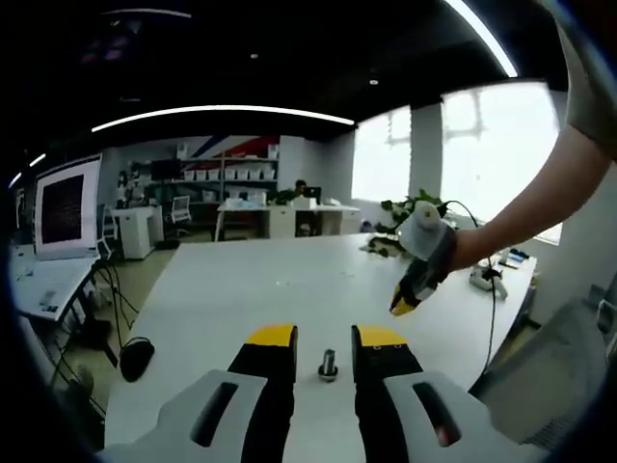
From where the camera sits, does point (232, 344) lie nearer than point (358, 177)? Return a boolean.

True

I need to know which is nearer the camera, point (178, 188) or point (168, 310).

point (168, 310)

what depth is point (365, 253) at
Use meters. A rough figure will do.

1.1

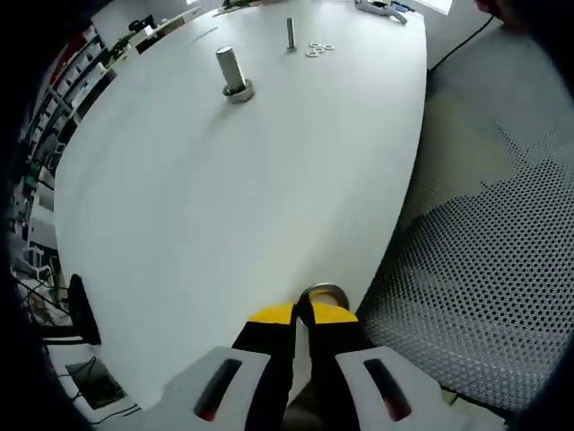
From where the camera sits, does point (201, 297) lie nearer than point (213, 76)? Return a boolean.

True

I need to know which is nearer the camera, point (438, 87) or point (235, 244).

point (235, 244)

what depth is point (300, 376) at
Use meters. A rough figure will do.

0.1

